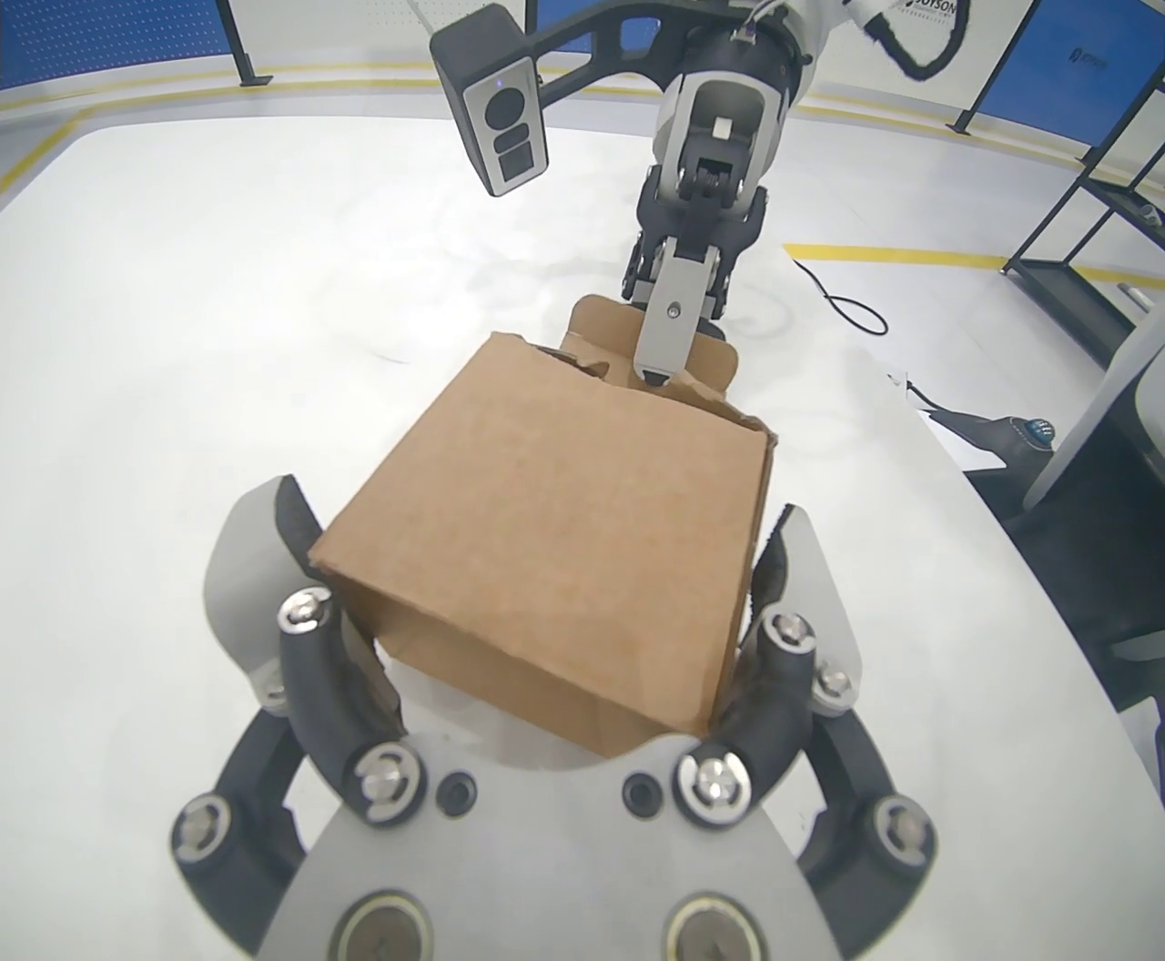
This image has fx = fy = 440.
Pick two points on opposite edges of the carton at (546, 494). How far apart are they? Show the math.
Physical size ≈ 8.4 cm
Opposite edges: (409, 430), (746, 589)
Size in pixels = sqrt((746 - 409)^2 + (589 - 430)^2) = 373 px
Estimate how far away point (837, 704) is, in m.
0.077
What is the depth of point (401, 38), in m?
2.026
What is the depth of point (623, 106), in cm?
216.9
